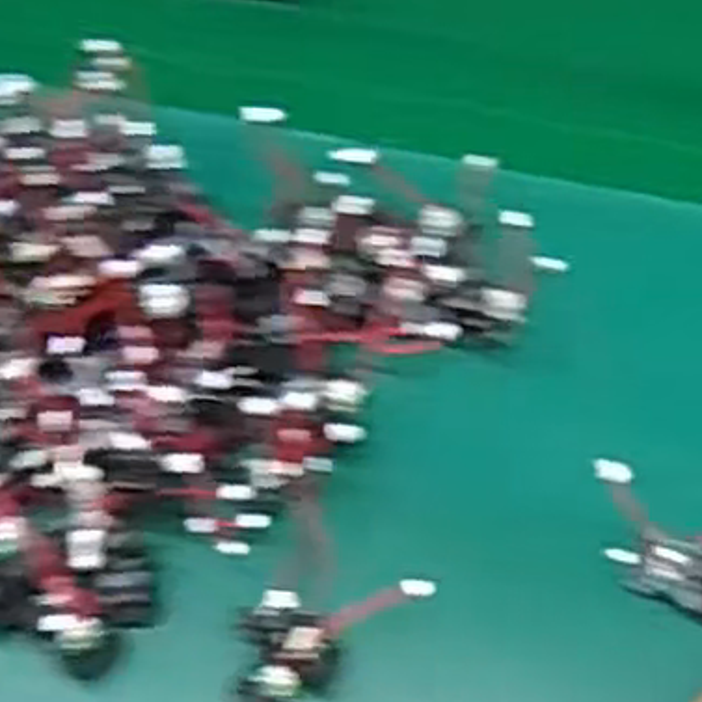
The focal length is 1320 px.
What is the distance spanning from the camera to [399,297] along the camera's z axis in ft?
1.458

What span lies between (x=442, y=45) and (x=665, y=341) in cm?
17.2

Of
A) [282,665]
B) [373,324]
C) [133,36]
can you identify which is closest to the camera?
[282,665]

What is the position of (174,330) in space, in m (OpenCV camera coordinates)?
(-0.057, -0.007, 0.424)

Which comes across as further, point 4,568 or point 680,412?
point 680,412

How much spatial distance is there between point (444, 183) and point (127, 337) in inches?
5.05

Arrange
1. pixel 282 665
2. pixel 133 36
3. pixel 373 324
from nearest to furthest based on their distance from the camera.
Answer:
pixel 282 665, pixel 373 324, pixel 133 36

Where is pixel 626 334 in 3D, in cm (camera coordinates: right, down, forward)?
(9.6, -0.6, 46.2)

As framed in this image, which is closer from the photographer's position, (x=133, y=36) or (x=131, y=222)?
(x=131, y=222)

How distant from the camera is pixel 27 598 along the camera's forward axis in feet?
1.326

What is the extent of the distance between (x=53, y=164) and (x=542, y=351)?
0.584 ft

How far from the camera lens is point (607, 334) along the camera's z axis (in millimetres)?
462

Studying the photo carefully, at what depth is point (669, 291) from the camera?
461 millimetres

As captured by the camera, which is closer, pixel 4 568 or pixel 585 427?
pixel 4 568

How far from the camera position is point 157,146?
17.80 inches

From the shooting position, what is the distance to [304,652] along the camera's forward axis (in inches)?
15.32

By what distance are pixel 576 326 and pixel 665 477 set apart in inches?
2.41

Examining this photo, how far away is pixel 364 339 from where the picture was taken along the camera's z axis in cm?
43.1

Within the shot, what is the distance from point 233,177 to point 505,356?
11.4 centimetres

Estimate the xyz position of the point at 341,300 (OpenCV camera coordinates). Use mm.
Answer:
(-3, -17, 439)

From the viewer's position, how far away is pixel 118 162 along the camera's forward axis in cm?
43.6

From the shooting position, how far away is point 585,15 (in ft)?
1.873
